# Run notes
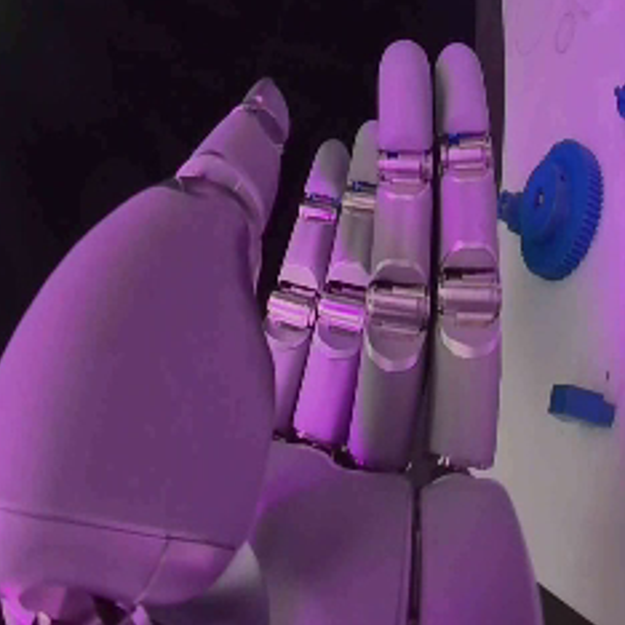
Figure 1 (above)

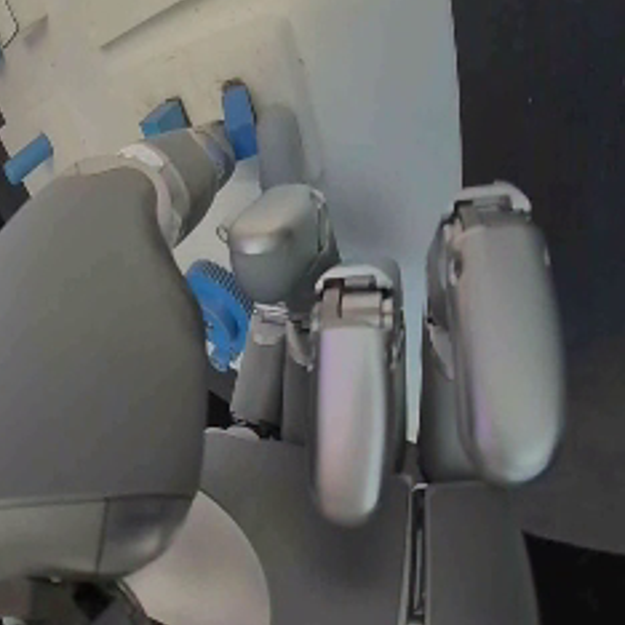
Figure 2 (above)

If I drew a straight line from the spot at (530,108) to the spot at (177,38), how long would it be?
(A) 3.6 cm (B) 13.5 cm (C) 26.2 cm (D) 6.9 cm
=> (B) 13.5 cm
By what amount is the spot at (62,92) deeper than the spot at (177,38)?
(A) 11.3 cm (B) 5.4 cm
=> (B) 5.4 cm
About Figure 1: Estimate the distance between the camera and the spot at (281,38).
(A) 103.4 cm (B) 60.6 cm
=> (B) 60.6 cm
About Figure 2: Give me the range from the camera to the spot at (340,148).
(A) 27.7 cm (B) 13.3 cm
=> (B) 13.3 cm
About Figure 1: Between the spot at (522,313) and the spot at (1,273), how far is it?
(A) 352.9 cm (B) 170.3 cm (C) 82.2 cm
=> (C) 82.2 cm
